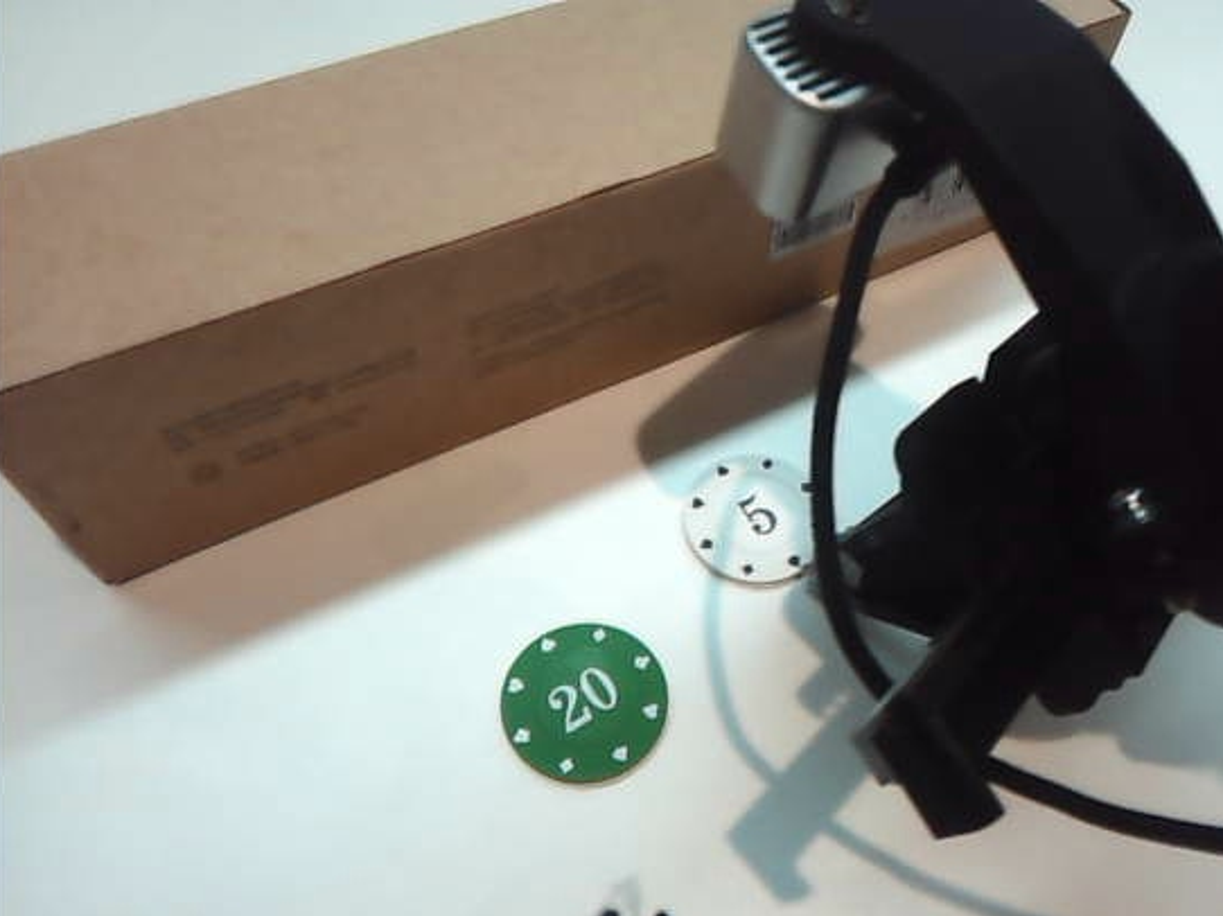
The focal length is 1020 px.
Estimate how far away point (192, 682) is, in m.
0.232
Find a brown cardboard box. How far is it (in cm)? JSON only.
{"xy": [276, 292], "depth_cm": 20.4}
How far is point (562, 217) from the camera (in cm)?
22.6
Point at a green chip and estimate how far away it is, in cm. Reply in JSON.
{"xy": [583, 693], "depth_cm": 23.8}
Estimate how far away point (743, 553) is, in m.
0.261
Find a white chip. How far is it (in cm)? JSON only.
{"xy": [748, 513], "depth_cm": 26.7}
